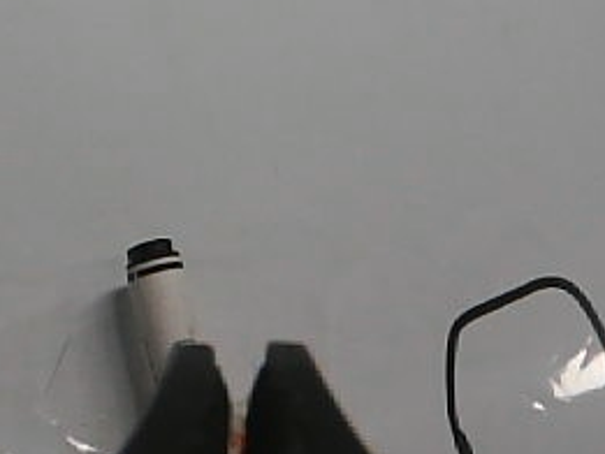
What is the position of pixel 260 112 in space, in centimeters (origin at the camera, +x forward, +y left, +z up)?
(34.9, 1.3, 3.5)

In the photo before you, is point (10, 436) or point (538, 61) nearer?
point (10, 436)

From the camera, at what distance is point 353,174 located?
355 mm

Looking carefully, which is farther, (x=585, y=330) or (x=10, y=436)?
(x=585, y=330)

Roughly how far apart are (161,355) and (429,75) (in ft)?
0.429

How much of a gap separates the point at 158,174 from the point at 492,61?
0.124 meters

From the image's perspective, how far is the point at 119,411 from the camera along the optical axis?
31.4 cm

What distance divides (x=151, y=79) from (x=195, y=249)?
0.053 m

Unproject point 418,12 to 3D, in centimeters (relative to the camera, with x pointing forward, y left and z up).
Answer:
(37.8, -3.9, 7.1)

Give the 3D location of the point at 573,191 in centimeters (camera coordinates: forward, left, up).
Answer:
(38.1, -8.9, 1.2)

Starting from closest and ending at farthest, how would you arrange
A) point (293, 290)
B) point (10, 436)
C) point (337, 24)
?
point (10, 436)
point (293, 290)
point (337, 24)

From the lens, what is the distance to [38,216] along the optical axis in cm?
31.8

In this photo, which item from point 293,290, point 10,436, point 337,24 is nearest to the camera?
point 10,436

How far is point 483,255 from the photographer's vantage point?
363mm

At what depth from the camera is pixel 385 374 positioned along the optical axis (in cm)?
34.4

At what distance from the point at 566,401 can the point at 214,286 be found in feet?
0.380

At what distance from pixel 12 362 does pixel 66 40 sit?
0.311 ft

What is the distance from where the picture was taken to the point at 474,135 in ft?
1.223

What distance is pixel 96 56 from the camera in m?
0.335

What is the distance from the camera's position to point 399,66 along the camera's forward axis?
1.213 ft

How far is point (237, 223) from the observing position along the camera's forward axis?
0.338 metres
